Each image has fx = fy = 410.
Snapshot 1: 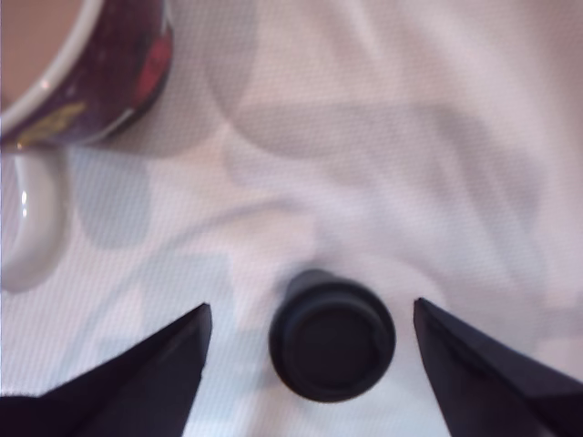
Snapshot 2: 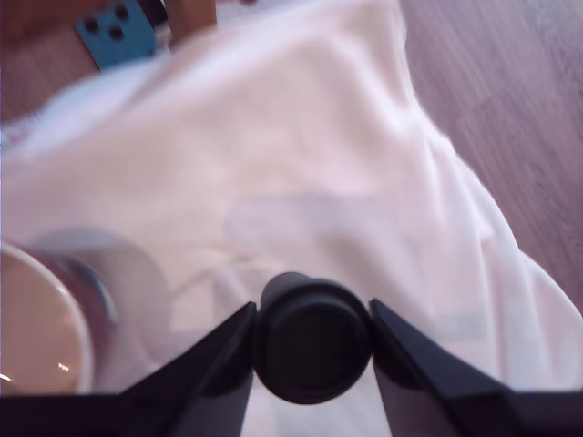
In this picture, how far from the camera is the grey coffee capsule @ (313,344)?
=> about 0.109 m
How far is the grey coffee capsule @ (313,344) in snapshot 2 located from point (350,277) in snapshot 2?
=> about 0.157 m
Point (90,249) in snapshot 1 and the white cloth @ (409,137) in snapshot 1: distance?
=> about 0.137 m
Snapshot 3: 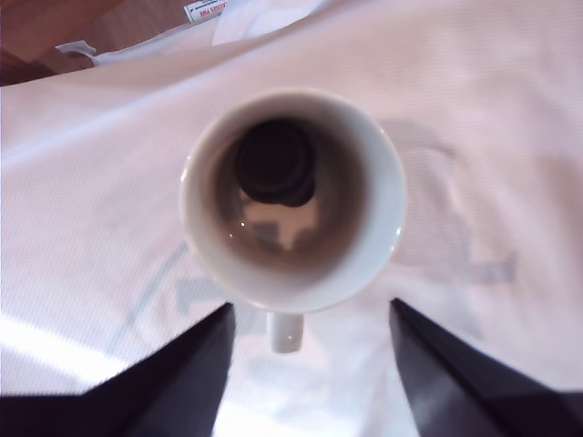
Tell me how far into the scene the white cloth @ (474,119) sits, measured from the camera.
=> about 0.261 m
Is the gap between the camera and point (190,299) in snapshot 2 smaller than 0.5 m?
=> yep
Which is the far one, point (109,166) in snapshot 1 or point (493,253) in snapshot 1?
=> point (493,253) in snapshot 1
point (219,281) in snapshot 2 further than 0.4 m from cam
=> nope
